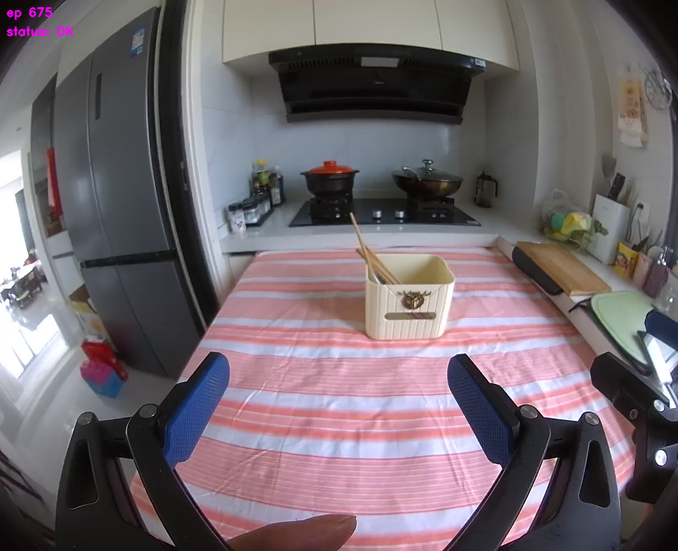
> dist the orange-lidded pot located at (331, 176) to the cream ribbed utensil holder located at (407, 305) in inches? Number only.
28.5
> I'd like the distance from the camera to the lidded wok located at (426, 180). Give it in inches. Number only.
36.3
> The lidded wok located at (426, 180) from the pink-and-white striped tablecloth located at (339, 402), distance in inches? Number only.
34.0
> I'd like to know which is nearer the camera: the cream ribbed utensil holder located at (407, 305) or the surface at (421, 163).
cream ribbed utensil holder located at (407, 305)
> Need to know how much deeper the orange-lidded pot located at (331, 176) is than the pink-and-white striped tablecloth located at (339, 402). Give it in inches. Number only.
24.2
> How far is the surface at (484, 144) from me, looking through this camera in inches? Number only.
45.5
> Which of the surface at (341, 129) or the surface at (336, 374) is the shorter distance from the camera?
surface at (336, 374)
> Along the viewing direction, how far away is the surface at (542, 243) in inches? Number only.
27.8
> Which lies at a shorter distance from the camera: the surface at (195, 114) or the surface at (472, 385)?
surface at (472, 385)
